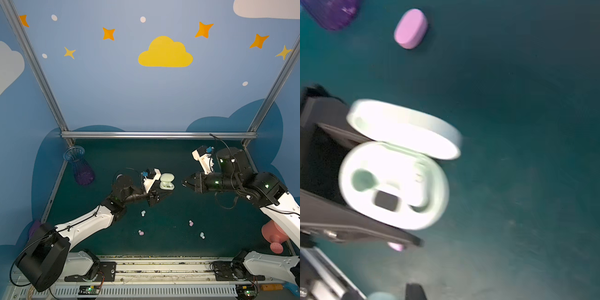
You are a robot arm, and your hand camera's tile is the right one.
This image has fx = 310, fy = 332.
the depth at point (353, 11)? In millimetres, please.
approx. 572 mm
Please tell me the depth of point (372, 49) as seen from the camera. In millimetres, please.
approx. 550 mm
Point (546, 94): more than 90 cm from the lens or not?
nope
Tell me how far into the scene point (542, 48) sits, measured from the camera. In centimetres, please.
approx. 44.4 cm
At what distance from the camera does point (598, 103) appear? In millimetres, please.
approx. 410 mm
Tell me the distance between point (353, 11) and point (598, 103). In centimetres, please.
approx. 43.5 cm
